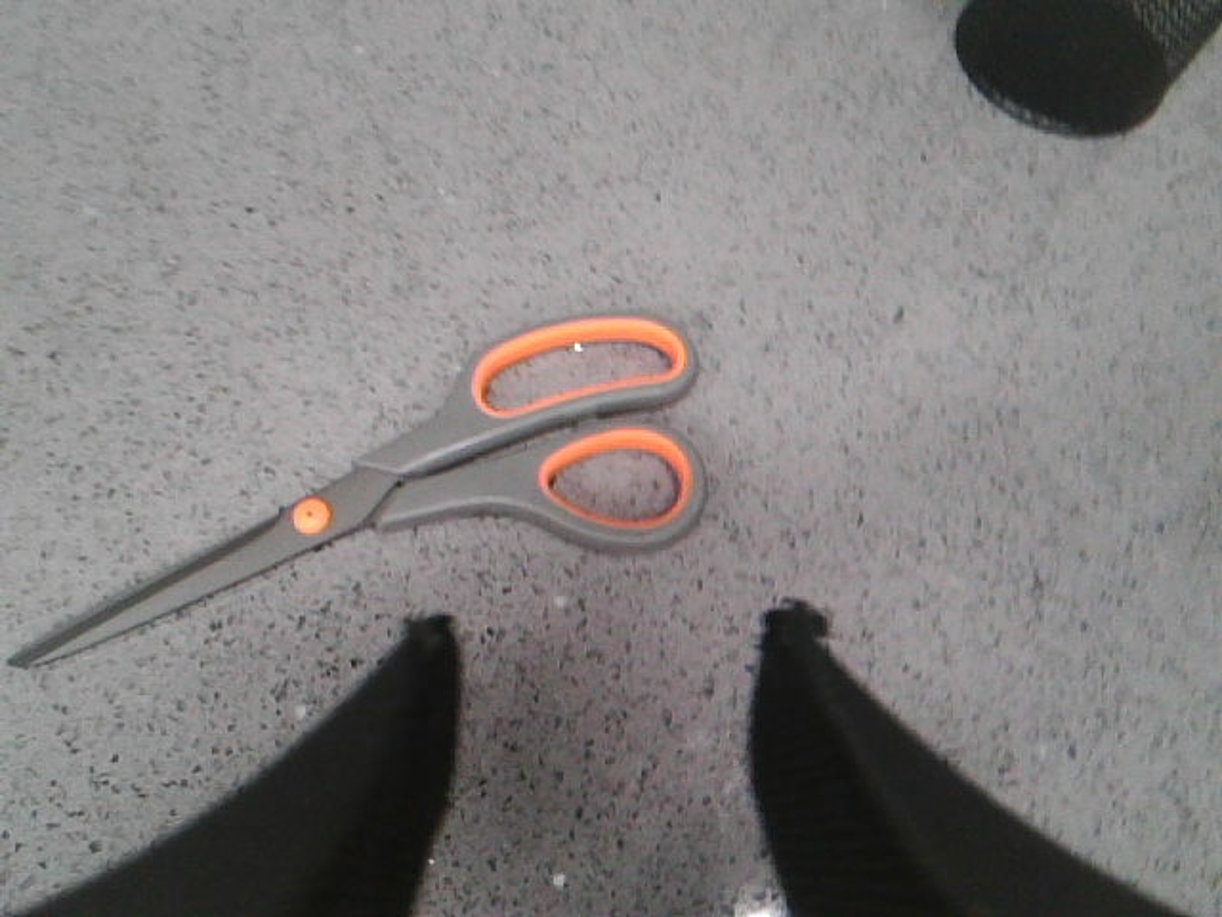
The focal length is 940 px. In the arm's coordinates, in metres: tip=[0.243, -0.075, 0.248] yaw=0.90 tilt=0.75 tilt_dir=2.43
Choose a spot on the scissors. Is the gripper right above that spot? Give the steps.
Scissors: pixel (451, 467)
Spot straight below the gripper: (572, 751)
Gap right in the picture ≈ -0.038 m
Gap up in the picture ≈ 0.077 m
Picture right, in the arm's axes = (cos(yaw), sin(yaw)) = (cos(0.90), sin(0.90)) = (0.622, 0.783)
Picture up, in the arm's axes = (-sin(yaw), cos(yaw)) = (-0.783, 0.622)
Move = gap right × picture right + gap up × picture up = -0.038 × (0.622, 0.783) + 0.077 × (-0.783, 0.622) = (-0.084, 0.018) m
Target = tip + move = (0.243, -0.075) + (-0.084, 0.018) = (0.159, -0.057) m
Distance to move = √((-0.084)² + 0.018²) = 0.086 m
Lined up (within 0.02 m)? 0.086 ≥ 0.02, so no
